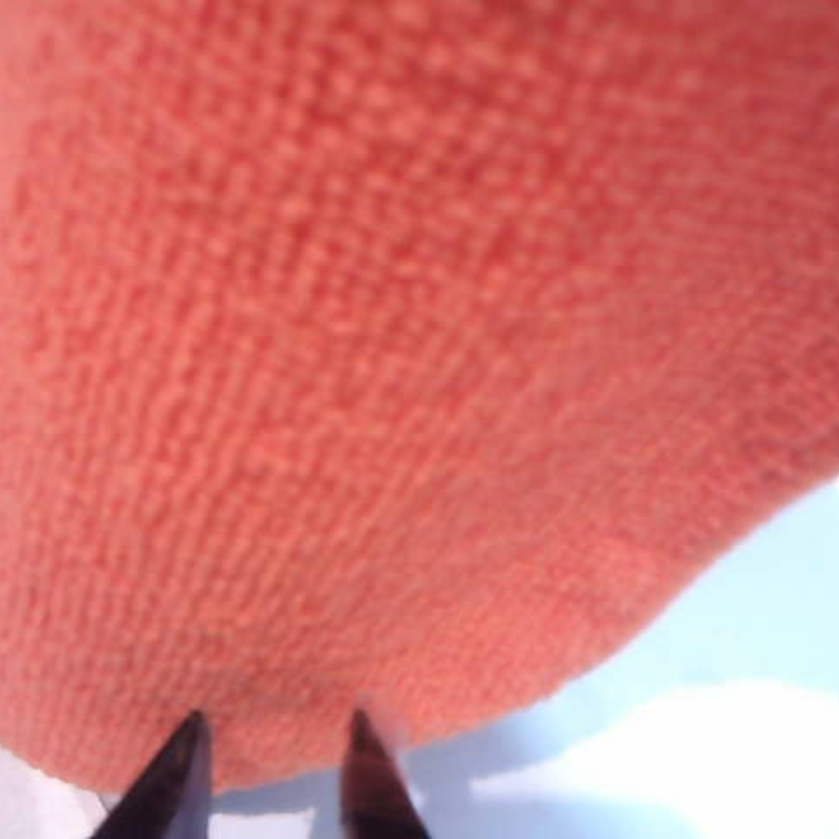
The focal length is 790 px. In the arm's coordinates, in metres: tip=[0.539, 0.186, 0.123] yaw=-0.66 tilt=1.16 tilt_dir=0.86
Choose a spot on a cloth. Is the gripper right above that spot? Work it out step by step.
Cloth: at (341, 350)
Going straight down, the gripper lands at: (283, 726)
Error right in the image ≈ 0.002 m
Error up in the image ≈ 0.013 m
Image right, in the arm's axes = (cos(yaw), sin(yaw)) = (cos(-0.66), sin(-0.66)) = (0.790, -0.613)
Image up, in the arm's axes = (-sin(yaw), cos(yaw)) = (0.613, 0.790)
Move = error right * image right + error up * image up = 0.002 * (0.790, -0.613) + 0.013 * (0.613, 0.790) = (0.010, 0.009) m
Target = tip + move = (0.539, 0.186) + (0.010, 0.009) = (0.549, 0.195) m
Distance to move = sqrt(0.010^2 + 0.009^2) = 0.013 m
Lined up (within 0.02 m)? 0.013 < 0.02, so yes
